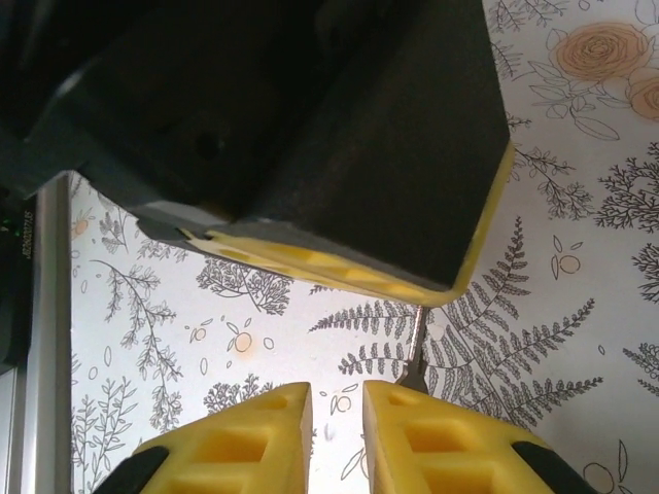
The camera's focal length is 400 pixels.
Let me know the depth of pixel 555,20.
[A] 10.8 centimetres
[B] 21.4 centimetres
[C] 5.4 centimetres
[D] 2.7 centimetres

B

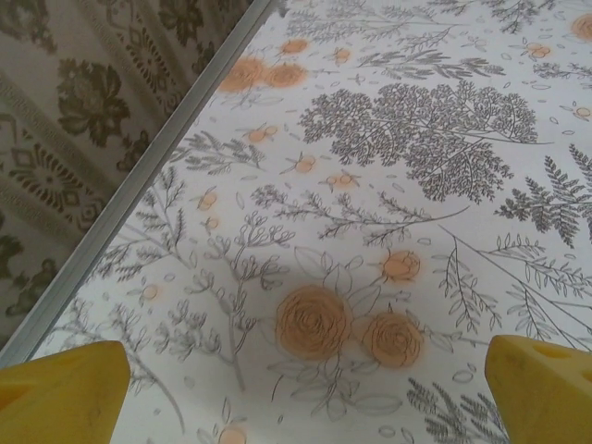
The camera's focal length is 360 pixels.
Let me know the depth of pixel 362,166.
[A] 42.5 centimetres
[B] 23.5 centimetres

B

